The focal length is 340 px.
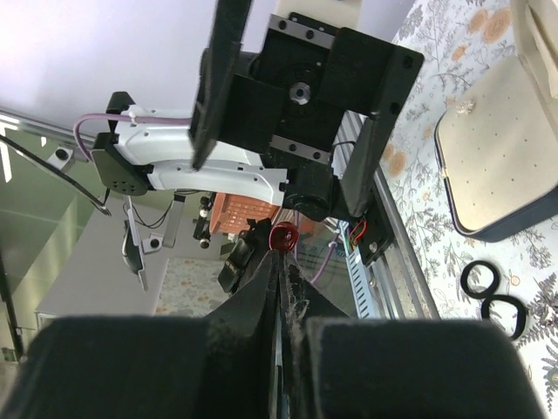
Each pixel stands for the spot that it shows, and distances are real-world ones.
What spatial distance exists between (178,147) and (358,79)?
9.91 inches

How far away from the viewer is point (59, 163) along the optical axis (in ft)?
2.438

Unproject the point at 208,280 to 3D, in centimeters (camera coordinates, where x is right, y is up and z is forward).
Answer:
(-53.1, -48.6, 247.4)

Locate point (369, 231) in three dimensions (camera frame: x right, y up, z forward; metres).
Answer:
(0.133, -0.028, 0.520)

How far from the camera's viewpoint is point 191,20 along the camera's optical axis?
635 mm

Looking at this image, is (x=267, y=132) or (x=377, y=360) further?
(x=267, y=132)

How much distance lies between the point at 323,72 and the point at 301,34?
30mm

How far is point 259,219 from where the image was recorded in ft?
3.437

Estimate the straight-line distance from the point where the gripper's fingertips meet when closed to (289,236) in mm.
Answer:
9

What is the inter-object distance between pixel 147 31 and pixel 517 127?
0.644 m

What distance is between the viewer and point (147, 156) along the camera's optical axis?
43.3cm

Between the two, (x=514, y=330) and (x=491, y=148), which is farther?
(x=491, y=148)

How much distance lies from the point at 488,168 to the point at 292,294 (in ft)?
0.946

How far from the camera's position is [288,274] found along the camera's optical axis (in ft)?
0.366

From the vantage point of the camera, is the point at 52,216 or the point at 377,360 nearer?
the point at 377,360

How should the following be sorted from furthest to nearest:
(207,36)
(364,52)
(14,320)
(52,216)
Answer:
(14,320) > (52,216) > (207,36) > (364,52)

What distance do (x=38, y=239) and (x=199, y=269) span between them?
6.501ft

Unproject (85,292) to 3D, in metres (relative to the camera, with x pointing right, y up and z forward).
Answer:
(-1.260, -0.507, 2.161)

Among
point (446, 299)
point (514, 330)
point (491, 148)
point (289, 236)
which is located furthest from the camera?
point (446, 299)

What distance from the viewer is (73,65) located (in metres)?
0.694

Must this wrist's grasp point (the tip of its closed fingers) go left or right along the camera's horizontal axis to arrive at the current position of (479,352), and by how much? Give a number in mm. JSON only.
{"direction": "right", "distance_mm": 19}

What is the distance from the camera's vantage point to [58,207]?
307.9 centimetres

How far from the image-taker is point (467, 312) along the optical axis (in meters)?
0.329

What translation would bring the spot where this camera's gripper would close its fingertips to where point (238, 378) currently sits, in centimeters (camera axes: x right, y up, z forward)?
(-0.5, -0.3, -10.6)

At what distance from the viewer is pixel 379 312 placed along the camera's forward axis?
0.455 m

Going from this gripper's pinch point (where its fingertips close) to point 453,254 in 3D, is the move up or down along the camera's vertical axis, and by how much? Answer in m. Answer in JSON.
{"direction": "down", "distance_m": 0.025}
